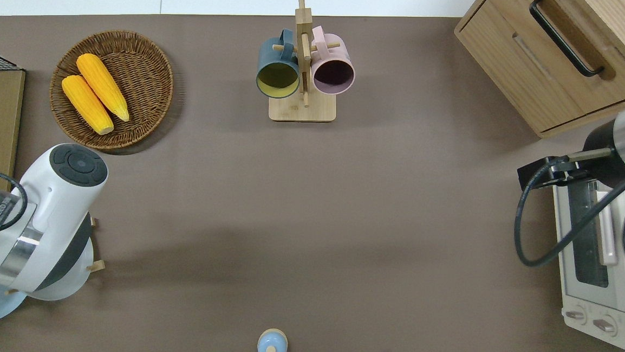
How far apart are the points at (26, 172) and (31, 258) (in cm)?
10.2
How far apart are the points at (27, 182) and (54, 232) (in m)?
0.072
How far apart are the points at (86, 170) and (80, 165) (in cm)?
0.9
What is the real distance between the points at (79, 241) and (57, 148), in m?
0.116
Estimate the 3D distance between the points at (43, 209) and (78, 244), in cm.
6.2
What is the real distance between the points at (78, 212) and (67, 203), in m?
0.031
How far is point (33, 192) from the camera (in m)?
0.432
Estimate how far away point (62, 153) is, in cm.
44.9
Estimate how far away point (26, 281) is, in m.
0.418
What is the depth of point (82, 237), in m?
0.467
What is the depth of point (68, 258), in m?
0.444
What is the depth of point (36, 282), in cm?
42.3
